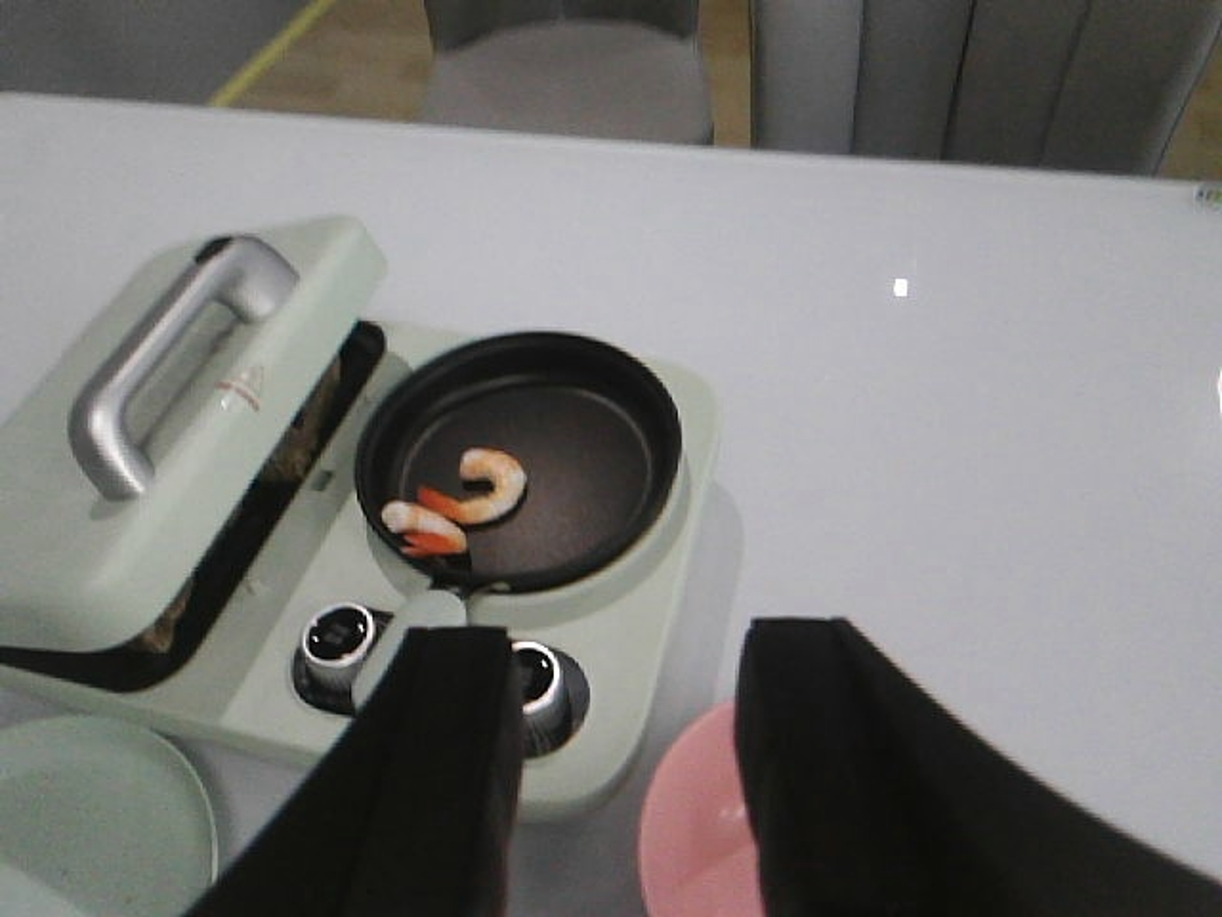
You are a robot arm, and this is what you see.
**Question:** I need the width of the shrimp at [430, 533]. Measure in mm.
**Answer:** The physical width of the shrimp at [430, 533] comes out to 33 mm.

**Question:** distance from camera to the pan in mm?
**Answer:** Relative to the camera, the pan sits at a depth of 521 mm.

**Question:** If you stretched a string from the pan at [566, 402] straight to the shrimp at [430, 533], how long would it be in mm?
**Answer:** Straight-line distance, the pan at [566, 402] to the shrimp at [430, 533]: 120 mm.

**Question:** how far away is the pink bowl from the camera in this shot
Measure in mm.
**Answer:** From where the picture was taken, the pink bowl is about 392 mm away.

